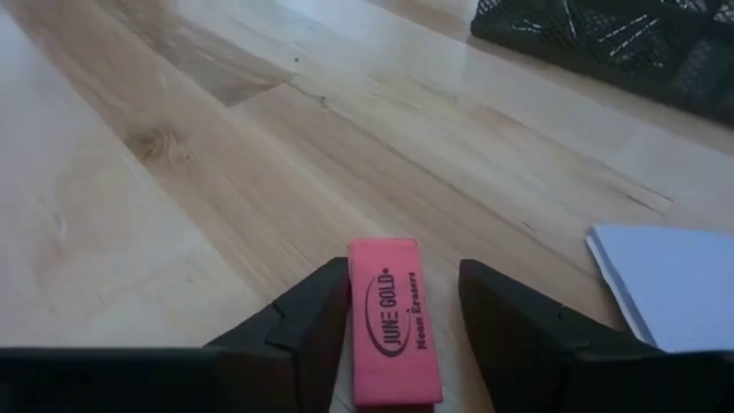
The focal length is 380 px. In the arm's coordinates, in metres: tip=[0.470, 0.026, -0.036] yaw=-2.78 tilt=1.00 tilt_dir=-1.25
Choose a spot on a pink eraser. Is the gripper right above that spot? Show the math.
Pink eraser: pixel (391, 321)
Where the gripper would land: (404, 271)
Error right in the image ≈ -0.006 m
Error up in the image ≈ -0.022 m
Image right, in the arm's axes = (cos(yaw), sin(yaw)) = (cos(-2.78), sin(-2.78)) = (-0.935, -0.354)
Image up, in the arm's axes = (-sin(yaw), cos(yaw)) = (0.354, -0.935)
Move = error right × image right + error up × image up = -0.006 × (-0.935, -0.354) + (-0.022) × (0.354, -0.935) = (-0.002, 0.023) m
Goal = tip + move = (0.470, 0.026) + (-0.002, 0.023) = (0.468, 0.049) m
Distance to move = √((-0.002)² + 0.023²) = 0.023 m
Lined up (within 0.02 m)? 0.023 ≥ 0.02, so no
